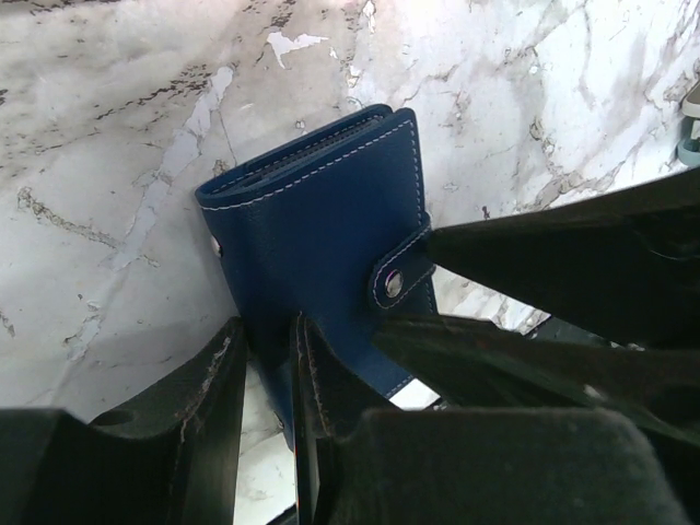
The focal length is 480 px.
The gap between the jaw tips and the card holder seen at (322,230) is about 0.036 m.
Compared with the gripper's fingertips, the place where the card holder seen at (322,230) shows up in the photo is higher.
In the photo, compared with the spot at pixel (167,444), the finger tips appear higher.
